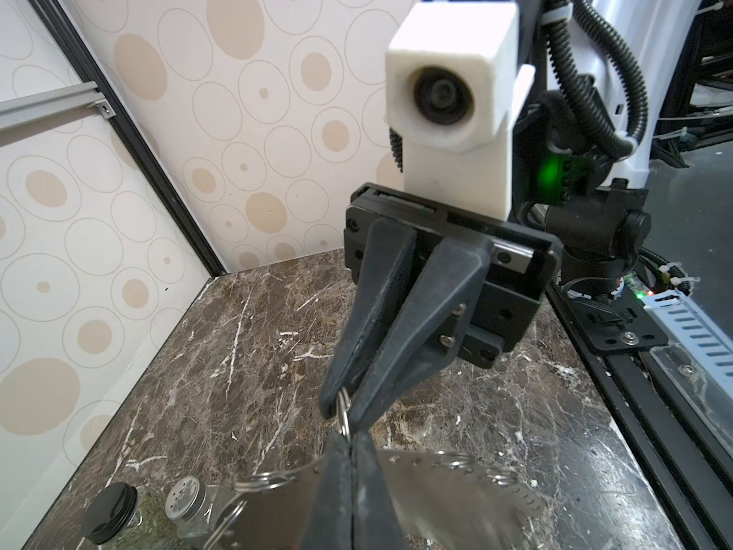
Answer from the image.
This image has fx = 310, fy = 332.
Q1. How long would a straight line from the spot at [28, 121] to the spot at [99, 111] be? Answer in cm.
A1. Approx. 16.0 centimeters

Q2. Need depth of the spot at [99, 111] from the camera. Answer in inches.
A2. Approx. 23.6 inches

